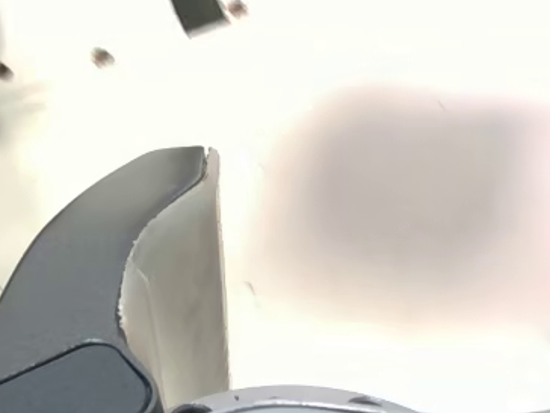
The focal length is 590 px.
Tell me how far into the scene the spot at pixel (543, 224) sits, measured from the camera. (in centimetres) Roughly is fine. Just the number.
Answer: 29
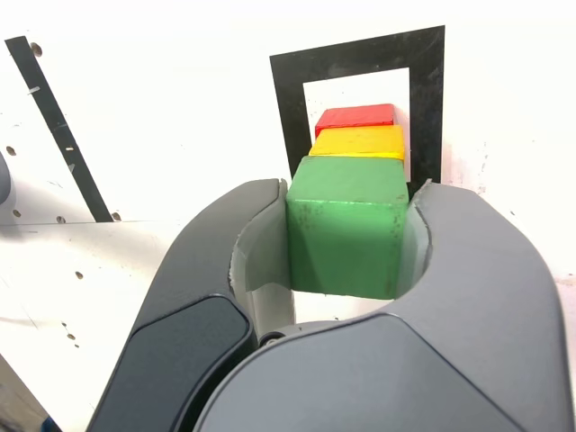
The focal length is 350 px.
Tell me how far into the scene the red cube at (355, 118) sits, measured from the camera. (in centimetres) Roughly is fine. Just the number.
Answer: 19
